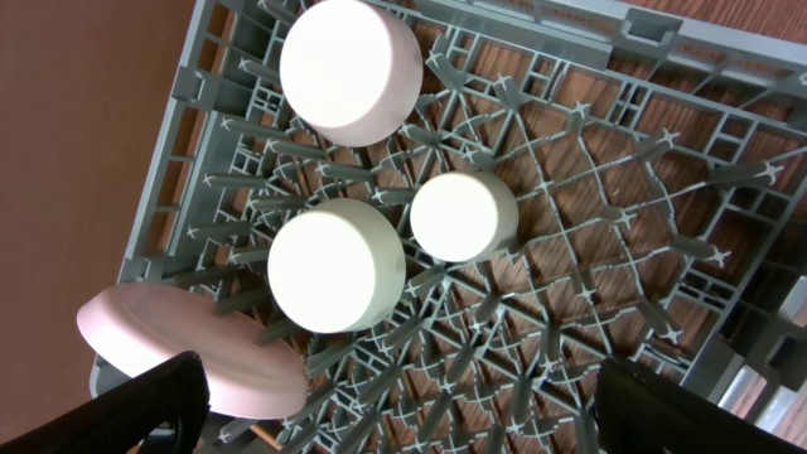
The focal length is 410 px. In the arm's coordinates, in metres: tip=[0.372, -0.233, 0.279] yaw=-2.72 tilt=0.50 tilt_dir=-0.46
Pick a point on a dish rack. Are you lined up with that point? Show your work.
Dish rack: at (626, 106)
Spot straight below the gripper: (505, 252)
Error right in the image ≈ 0.090 m
Error up in the image ≈ 0.117 m
Image right, in the arm's axes = (cos(yaw), sin(yaw)) = (cos(-2.72), sin(-2.72)) = (-0.912, -0.409)
Image up, in the arm's axes = (-sin(yaw), cos(yaw)) = (0.409, -0.912)
Move = error right × image right + error up × image up = 0.090 × (-0.912, -0.409) + 0.117 × (0.409, -0.912) = (-0.034, -0.144) m
Goal = tip + move = (0.372, -0.233) + (-0.034, -0.144) = (0.338, -0.377) m
Length of the move = √((-0.034)² + (-0.144)²) = 0.148 m
Lined up (within 0.02 m)? 0.148 ≥ 0.02, so no
